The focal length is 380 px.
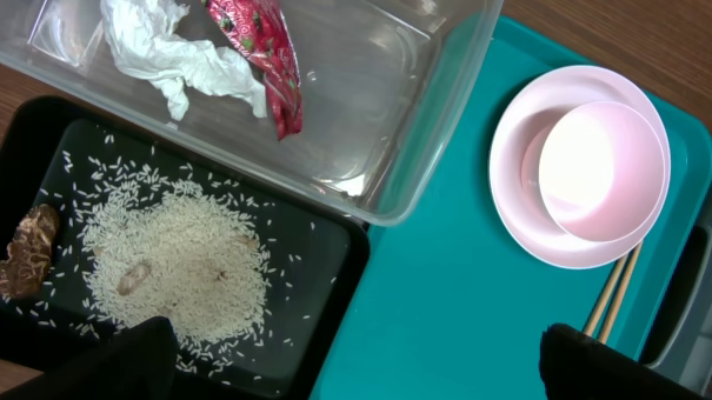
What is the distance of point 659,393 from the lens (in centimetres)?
6.0

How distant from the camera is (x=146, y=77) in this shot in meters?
0.28

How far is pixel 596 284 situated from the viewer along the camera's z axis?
1.233 ft

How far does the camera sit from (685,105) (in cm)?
38.6

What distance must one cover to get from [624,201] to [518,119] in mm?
126

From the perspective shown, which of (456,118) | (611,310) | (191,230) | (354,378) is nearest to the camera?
(456,118)

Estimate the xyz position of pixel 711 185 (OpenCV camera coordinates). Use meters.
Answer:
(0.357, -0.015, 0.377)

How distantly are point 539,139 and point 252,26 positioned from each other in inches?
10.02

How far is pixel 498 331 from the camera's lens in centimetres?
36.3

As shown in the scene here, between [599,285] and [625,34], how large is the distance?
251 millimetres

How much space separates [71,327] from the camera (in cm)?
31.0

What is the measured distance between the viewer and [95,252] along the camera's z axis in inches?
12.15

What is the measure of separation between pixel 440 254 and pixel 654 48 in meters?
0.30

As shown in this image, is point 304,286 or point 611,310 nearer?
point 304,286

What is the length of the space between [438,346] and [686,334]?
22.9 centimetres

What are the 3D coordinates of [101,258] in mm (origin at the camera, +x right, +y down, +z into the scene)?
(-206, 47, 309)

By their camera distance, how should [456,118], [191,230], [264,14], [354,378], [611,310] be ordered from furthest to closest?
1. [611,310]
2. [354,378]
3. [191,230]
4. [264,14]
5. [456,118]

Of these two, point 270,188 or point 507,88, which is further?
point 507,88

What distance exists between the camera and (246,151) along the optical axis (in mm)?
322

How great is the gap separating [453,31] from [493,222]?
17.5 centimetres

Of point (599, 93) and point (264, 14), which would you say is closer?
point (264, 14)

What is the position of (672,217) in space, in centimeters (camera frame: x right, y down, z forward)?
(32.3, 1.7, 38.2)

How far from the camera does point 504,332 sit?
14.34 inches
